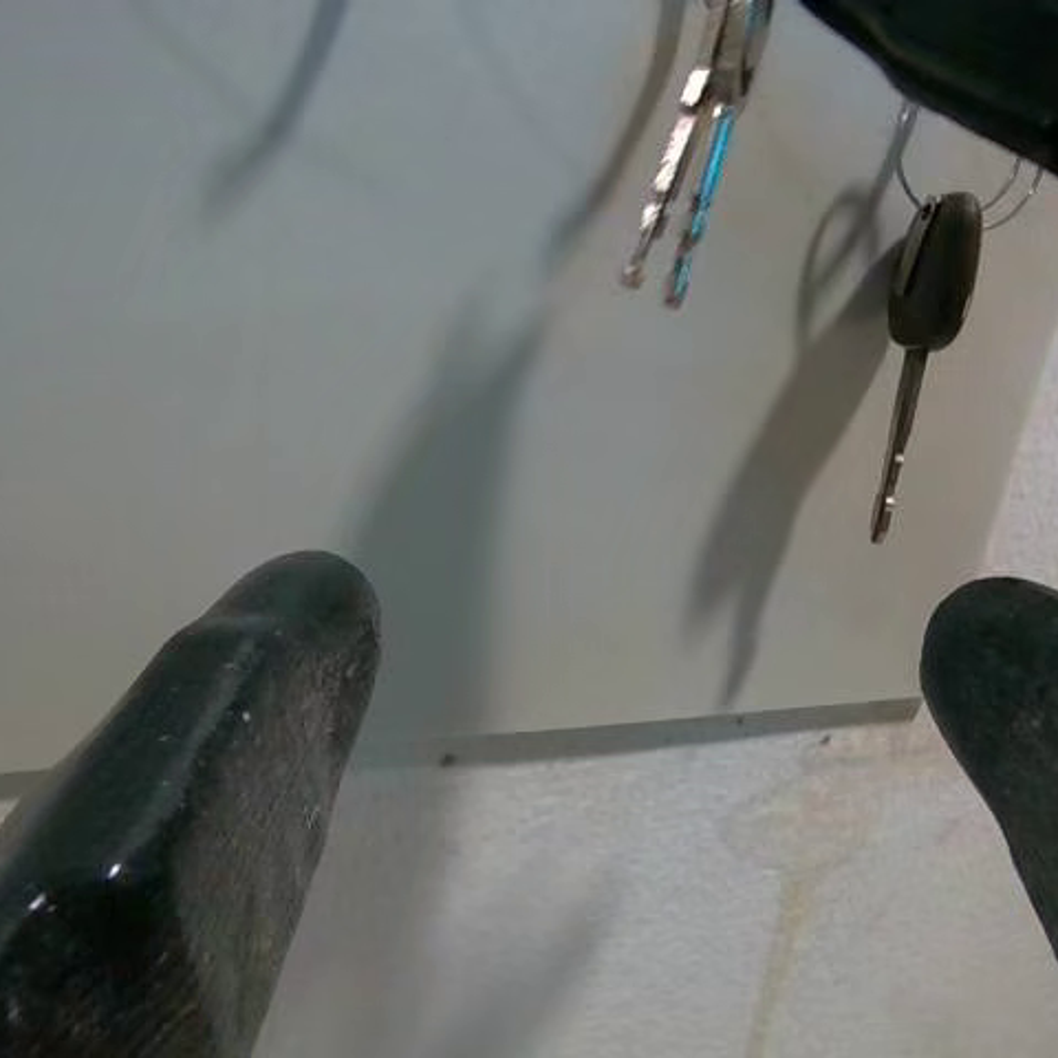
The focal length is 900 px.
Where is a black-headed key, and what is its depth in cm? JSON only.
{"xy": [935, 267], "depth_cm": 19.0}
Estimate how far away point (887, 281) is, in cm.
21.1
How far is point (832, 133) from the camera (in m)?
0.192
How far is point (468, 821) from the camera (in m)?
0.227
